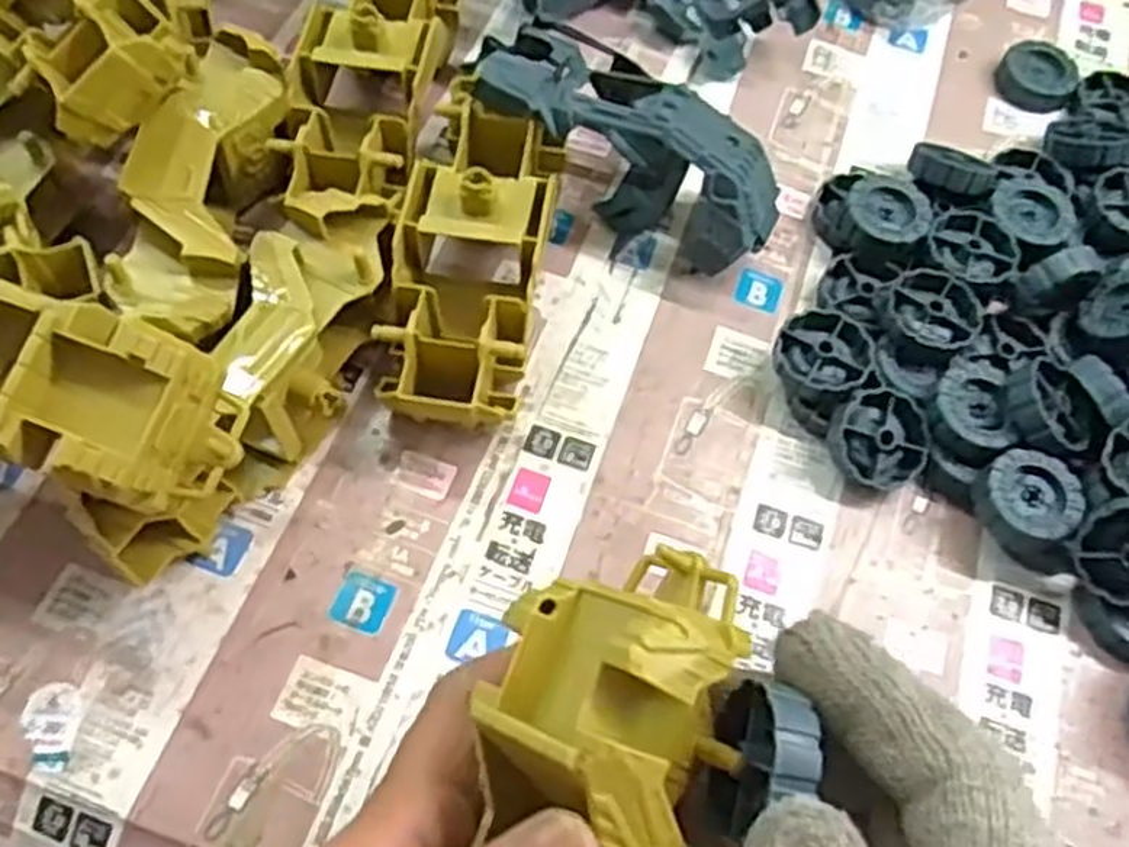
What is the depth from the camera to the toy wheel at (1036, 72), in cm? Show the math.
Opposite edges: (993, 77), (1080, 77)
Actual span across the line of sight ≈ 4.5 cm
Span in pixels = 1080 − 993 = 87 px
Focal length ≈ 1020 px
Depth = focal length × actual span ÷ span in pixels = 1020 × 4.5 ÷ 87 = 52.8 cm
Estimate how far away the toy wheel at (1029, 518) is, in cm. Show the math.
Opposite edges: (1029, 448), (1029, 569)
Actual span across the line of sight ≈ 4.7 cm
Span in pixels = 569 − 448 = 121 px
Depth = focal length × actual span ÷ span in pixels = 1020 × 4.7 ÷ 121 = 39.6 cm
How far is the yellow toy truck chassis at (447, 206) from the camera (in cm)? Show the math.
Opposite edges: (465, 82), (395, 412)
Actual span across the line of sight ≈ 13.7 cm
Span in pixels = √((465 − 395)² + (412 − 82)²) = 337 px
Depth = focal length × actual span ÷ span in pixels = 1020 × 13.7 ÷ 337 = 41.5 cm
